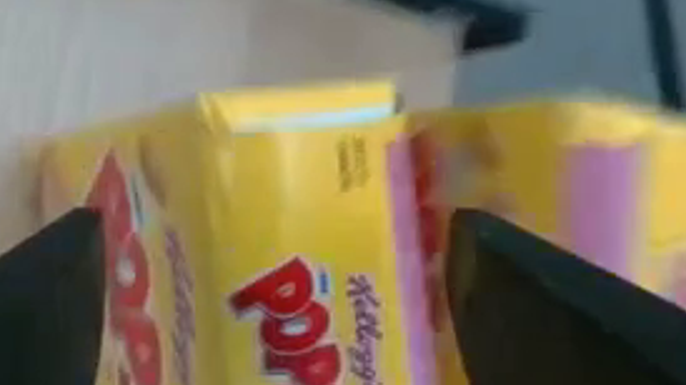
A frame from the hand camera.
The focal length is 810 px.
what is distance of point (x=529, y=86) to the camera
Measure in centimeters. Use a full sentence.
From where the picture was taken, point (x=529, y=86) is about 147.8 cm away.
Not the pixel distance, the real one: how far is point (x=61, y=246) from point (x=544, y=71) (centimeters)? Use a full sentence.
Point (x=61, y=246) and point (x=544, y=71) are 147.6 cm apart.
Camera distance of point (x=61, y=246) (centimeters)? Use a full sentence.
From where the picture was taken, point (x=61, y=246) is about 8.6 cm away.
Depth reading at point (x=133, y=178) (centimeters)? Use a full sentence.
Seen from the camera, point (x=133, y=178) lies at a depth of 14.5 cm.
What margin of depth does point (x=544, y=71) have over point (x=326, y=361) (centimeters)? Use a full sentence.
The distance from the camera to point (x=544, y=71) exceeds that to point (x=326, y=361) by 137.9 cm.
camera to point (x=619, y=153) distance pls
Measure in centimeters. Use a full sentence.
Point (x=619, y=153) sits 14.8 cm from the camera.
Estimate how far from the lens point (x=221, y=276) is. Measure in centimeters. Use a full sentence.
Judging by eye, point (x=221, y=276) is 11.4 cm from the camera.
